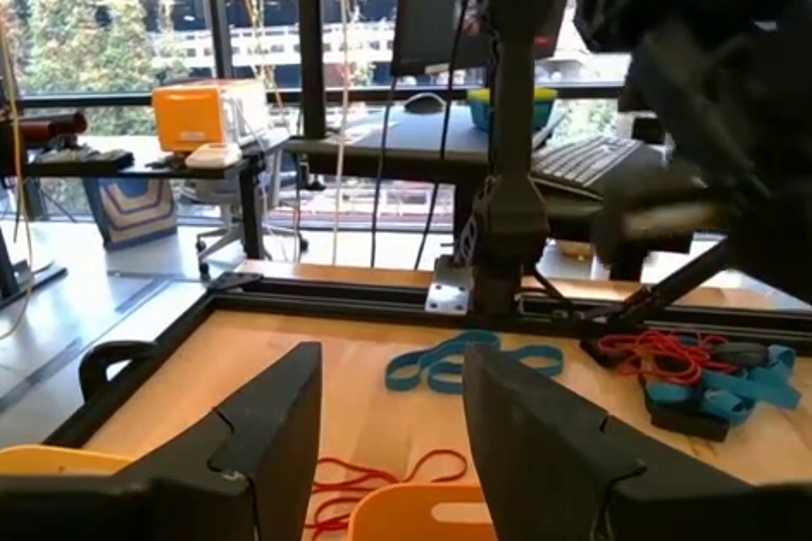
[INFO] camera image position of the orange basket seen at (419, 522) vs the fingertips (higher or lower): lower
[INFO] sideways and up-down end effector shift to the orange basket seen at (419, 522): right 33 millimeters / down 202 millimeters
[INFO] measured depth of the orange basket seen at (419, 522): 334 millimeters
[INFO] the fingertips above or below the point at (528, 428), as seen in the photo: above
